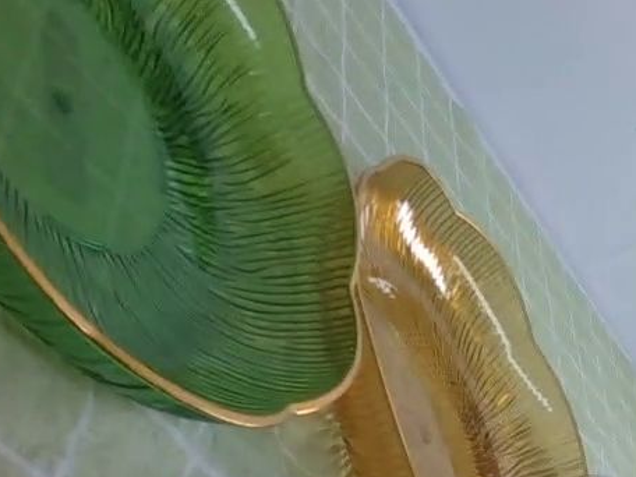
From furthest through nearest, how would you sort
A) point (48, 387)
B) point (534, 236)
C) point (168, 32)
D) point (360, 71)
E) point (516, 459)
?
point (534, 236)
point (360, 71)
point (516, 459)
point (168, 32)
point (48, 387)

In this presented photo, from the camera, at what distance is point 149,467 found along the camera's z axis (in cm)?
37.2

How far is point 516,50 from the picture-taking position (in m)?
0.868

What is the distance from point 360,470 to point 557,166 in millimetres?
515

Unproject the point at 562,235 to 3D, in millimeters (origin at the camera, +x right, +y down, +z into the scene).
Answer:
(193, -3, 982)

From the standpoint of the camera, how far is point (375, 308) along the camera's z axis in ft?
1.893

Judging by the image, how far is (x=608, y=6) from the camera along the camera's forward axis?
842mm

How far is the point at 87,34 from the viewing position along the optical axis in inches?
17.43

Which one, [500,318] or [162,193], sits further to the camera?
[500,318]

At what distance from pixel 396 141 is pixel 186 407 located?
16.21 inches

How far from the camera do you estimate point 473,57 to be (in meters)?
0.875

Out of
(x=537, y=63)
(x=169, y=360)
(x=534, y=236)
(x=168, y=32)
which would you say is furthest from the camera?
(x=534, y=236)

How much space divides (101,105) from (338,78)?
0.260 meters

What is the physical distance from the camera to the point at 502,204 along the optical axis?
2.942ft

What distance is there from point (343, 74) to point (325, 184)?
0.684ft

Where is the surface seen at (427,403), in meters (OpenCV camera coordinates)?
(0.052, 0.078, 0.589)

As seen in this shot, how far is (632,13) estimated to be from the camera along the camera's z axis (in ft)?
2.771

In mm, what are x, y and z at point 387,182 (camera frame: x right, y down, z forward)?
(31, -26, 569)

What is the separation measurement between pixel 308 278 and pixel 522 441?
0.233 metres

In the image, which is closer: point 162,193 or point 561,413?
point 162,193

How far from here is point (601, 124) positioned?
91.0 centimetres

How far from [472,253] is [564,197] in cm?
34.4

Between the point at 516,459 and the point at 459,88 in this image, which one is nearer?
the point at 516,459
